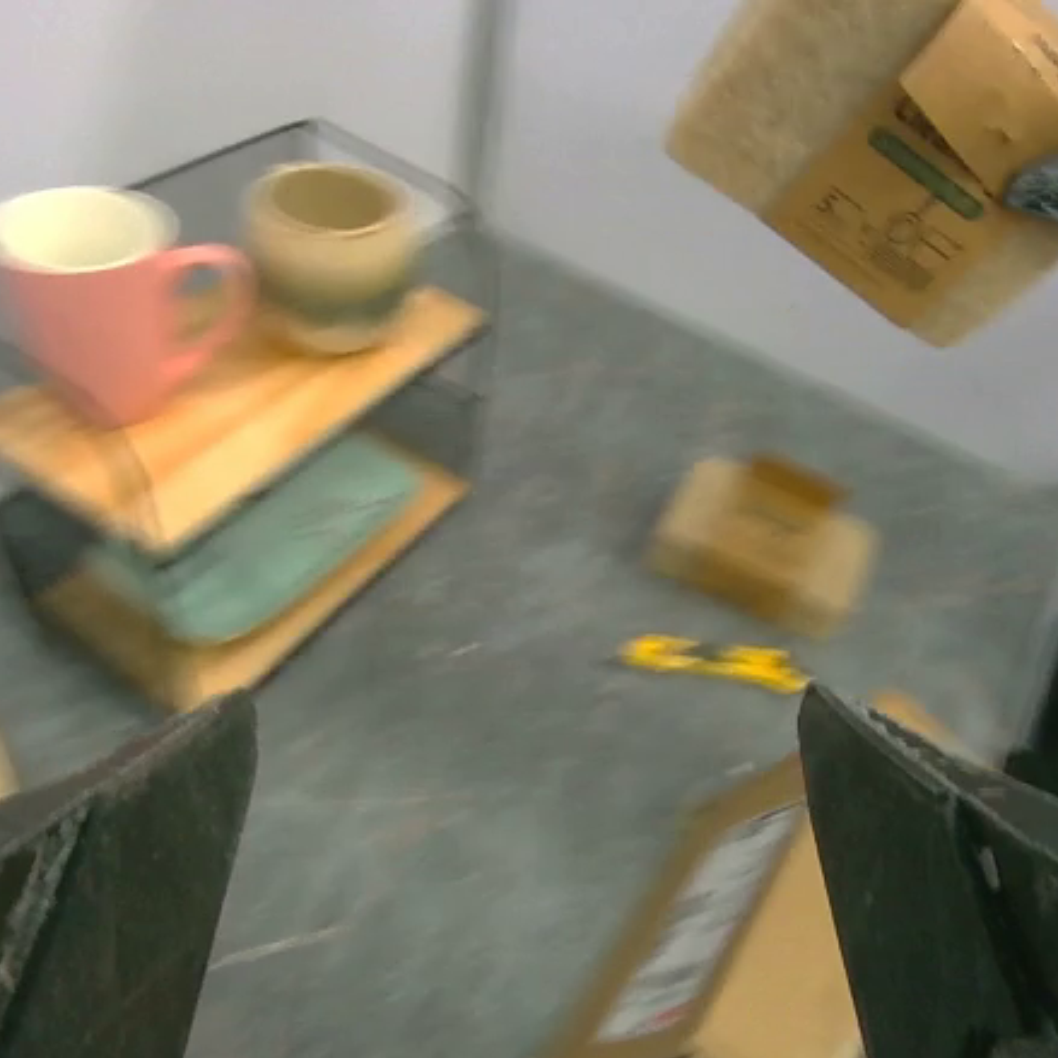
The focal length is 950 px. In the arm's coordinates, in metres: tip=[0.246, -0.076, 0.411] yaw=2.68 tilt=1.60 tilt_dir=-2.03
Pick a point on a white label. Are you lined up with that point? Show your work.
White label: at (709, 904)
Spot straight below the gripper: below the picture
Offset right in the picture ~ 0.113 m
Offset up in the picture ~ 0.093 m
Picture right, in the arm's axes = (cos(yaw), sin(yaw)) = (cos(2.68), sin(2.68)) = (-0.895, 0.445)
Picture up, in the arm's axes = (-sin(yaw), cos(yaw)) = (-0.445, -0.895)
Move = offset right * picture right + offset up * picture up = 0.113 * (-0.895, 0.445) + 0.093 * (-0.445, -0.895) = (-0.143, -0.033) m
Goal = tip + move = (0.246, -0.076) + (-0.143, -0.033) = (0.103, -0.109) m
Distance to move = sqrt((-0.143)**2 + (-0.033)**2) = 0.147 m
Lined up (within 0.02 m)? 0.147 >= 0.02, so no
